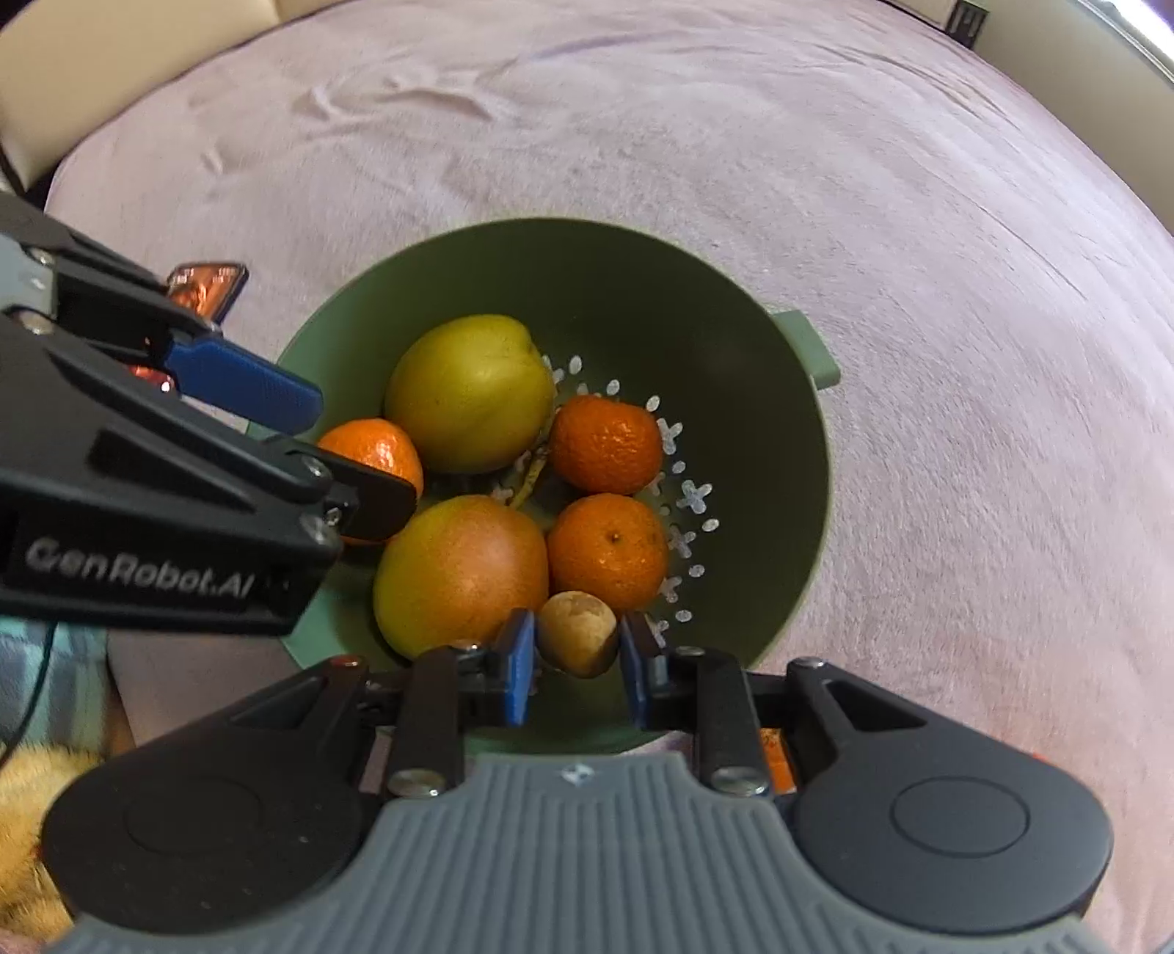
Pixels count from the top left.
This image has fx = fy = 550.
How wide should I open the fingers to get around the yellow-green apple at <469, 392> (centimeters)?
Looks like 6.0 centimeters.
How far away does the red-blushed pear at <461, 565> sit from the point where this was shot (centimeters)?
That's 17.6 centimeters.
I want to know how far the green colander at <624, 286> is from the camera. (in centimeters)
The green colander at <624, 286> sits about 21.8 centimeters away.
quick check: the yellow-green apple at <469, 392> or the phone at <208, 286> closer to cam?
Going with the yellow-green apple.
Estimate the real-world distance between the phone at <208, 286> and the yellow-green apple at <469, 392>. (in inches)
9.0 inches
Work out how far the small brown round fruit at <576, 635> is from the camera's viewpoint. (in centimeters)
Looks like 13.7 centimeters.
